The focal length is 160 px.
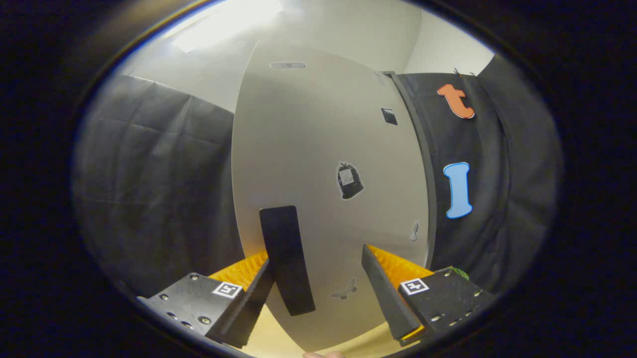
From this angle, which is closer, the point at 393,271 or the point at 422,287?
the point at 422,287

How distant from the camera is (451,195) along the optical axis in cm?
66.3

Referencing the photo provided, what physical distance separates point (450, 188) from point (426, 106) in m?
0.534

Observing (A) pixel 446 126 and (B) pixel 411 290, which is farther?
(A) pixel 446 126

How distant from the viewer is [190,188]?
58.7 cm

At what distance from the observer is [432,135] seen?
2.272ft

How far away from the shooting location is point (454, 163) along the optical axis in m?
0.643

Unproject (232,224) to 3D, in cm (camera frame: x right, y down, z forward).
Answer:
(-53.7, 26.6, 83.9)

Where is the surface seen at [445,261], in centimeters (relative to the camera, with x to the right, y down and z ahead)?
(73.1, 51.9, 66.1)

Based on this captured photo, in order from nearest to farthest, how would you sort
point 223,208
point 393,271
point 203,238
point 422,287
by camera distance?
point 422,287 → point 393,271 → point 203,238 → point 223,208

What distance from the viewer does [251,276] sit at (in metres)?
0.089

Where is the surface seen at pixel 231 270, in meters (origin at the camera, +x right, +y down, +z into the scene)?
(-0.067, 0.072, 0.091)

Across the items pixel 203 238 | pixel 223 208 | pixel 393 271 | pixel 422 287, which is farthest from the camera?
pixel 223 208

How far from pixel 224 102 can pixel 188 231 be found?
93.2 centimetres

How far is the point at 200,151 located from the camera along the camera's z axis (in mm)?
658

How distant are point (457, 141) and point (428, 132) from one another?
0.185 m

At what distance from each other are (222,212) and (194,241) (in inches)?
10.72

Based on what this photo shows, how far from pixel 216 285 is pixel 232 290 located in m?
0.013

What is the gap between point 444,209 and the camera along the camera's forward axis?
0.687 metres

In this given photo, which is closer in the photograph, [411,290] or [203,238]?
[411,290]

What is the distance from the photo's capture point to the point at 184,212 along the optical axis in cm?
52.8

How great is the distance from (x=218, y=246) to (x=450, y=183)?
4.229ft

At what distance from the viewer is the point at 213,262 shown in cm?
62.4
